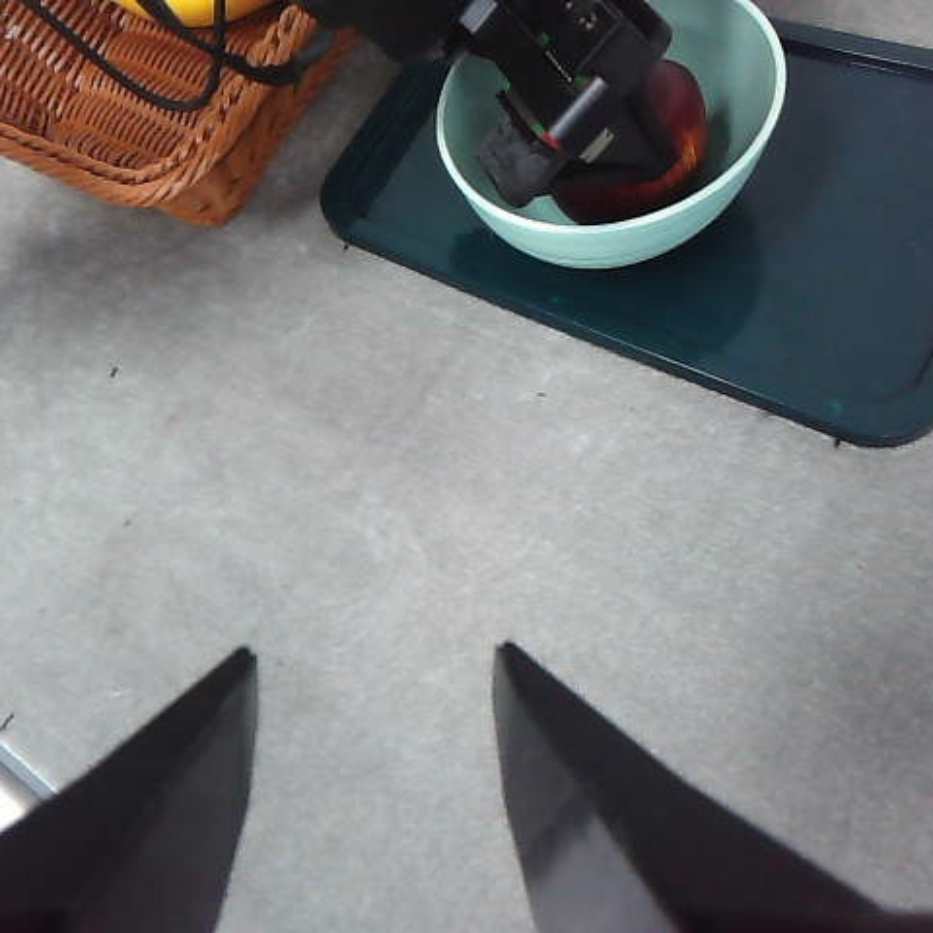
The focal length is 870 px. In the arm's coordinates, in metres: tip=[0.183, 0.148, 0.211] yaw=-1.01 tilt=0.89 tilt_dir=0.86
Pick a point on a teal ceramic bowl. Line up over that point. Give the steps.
Teal ceramic bowl: pixel (729, 47)
Going straight down, the gripper lands at: (564, 809)
Offset right in the image: about 0.088 m
Offset up in the image: about 0.252 m
Image right, in the arm's axes = (cos(yaw), sin(yaw)) = (cos(-1.01), sin(-1.01)) = (0.532, -0.847)
Image up, in the arm's axes = (-sin(yaw), cos(yaw)) = (0.847, 0.532)
Move = offset right * image right + offset up * image up = 0.088 * (0.532, -0.847) + 0.252 * (0.847, 0.532) = (0.260, 0.060) m
Target = tip + move = (0.183, 0.148) + (0.260, 0.060) = (0.443, 0.208) m
Distance to move = sqrt(0.260^2 + 0.060^2) = 0.267 m
Already lined up (within 0.02 m)? 0.267 >= 0.02, so no
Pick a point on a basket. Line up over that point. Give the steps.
Basket: pixel (2, 86)
Going straight down, the gripper lands at: (564, 809)
Offset right in the image: about -0.248 m
Offset up in the image: about 0.348 m
Image right, in the arm's axes = (cos(yaw), sin(yaw)) = (cos(-1.01), sin(-1.01)) = (0.532, -0.847)
Image up, in the arm's axes = (-sin(yaw), cos(yaw)) = (0.847, 0.532)
Move = offset right * image right + offset up * image up = -0.248 * (0.532, -0.847) + 0.348 * (0.847, 0.532) = (0.163, 0.395) m
Target = tip + move = (0.183, 0.148) + (0.163, 0.395) = (0.346, 0.543) m
Distance to move = sqrt(0.163^2 + 0.395^2) = 0.427 m
Already lined up (within 0.02 m)? 0.427 >= 0.02, so no
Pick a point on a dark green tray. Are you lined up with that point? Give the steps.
Dark green tray: pixel (825, 306)
Going straight down, the gripper lands at: (564, 809)
Offset right in the image: about 0.109 m
Offset up in the image: about 0.168 m
Image right, in the arm's axes = (cos(yaw), sin(yaw)) = (cos(-1.01), sin(-1.01)) = (0.532, -0.847)
Image up, in the arm's axes = (-sin(yaw), cos(yaw)) = (0.847, 0.532)
Move = offset right * image right + offset up * image up = 0.109 * (0.532, -0.847) + 0.168 * (0.847, 0.532) = (0.200, -0.003) m
Target = tip + move = (0.183, 0.148) + (0.200, -0.003) = (0.383, 0.145) m
Distance to move = sqrt(0.200^2 + (-0.003)^2) = 0.200 m
Lined up (within 0.02 m)? 0.200 >= 0.02, so no
